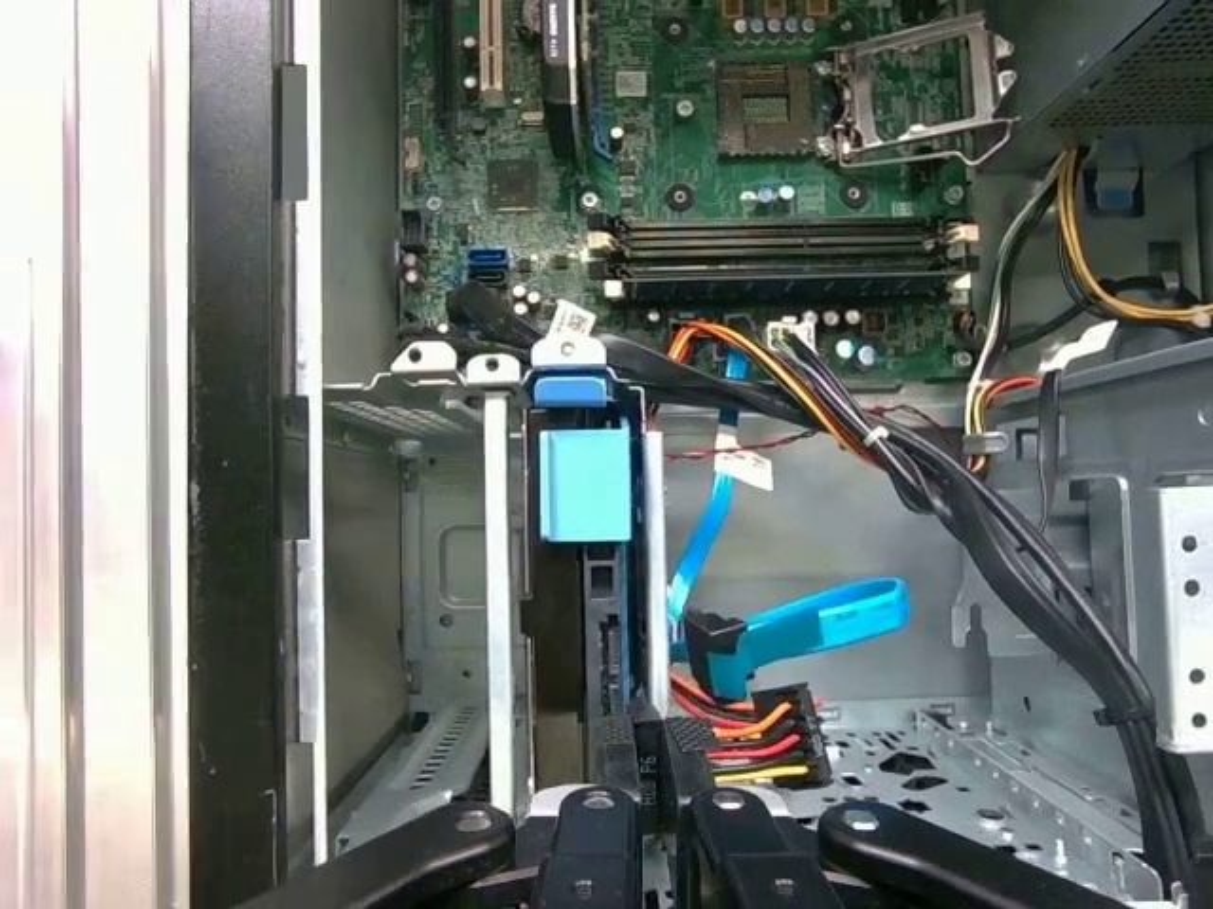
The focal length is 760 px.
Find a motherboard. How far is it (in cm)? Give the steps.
Location: (626, 160)
Opposite edges: (400, 190), (967, 190)
Apparent size = 967 − 400 = 567 px
Actual size ≈ 24.2 cm
Depth = focal length × actual size ÷ apparent size = 760 × 24.2 ÷ 567 = 32.4 cm
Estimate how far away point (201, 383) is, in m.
0.160
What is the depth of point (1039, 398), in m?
0.256
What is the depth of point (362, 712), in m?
0.250
